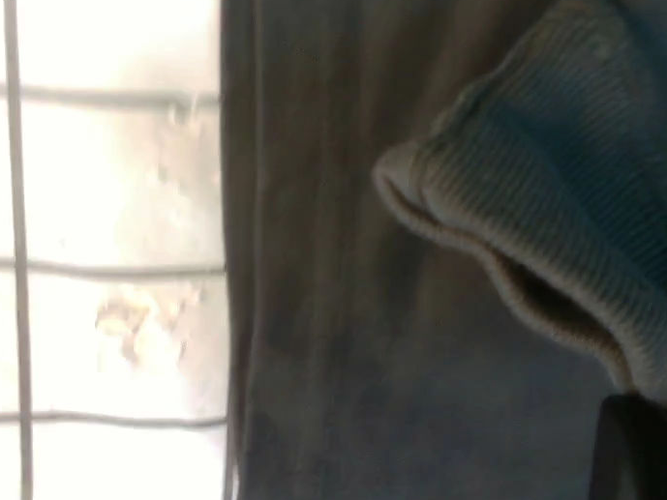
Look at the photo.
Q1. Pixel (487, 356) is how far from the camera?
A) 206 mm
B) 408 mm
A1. A)

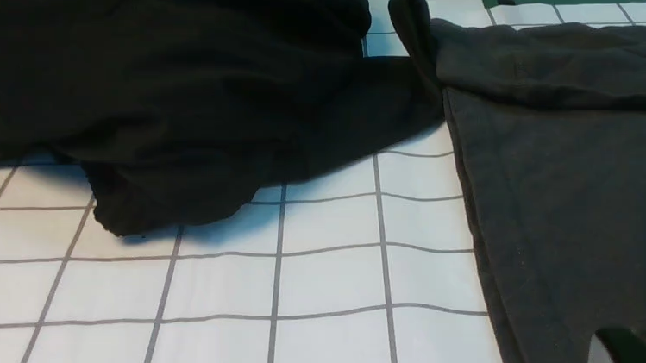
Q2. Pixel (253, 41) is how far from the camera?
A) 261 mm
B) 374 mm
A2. B)

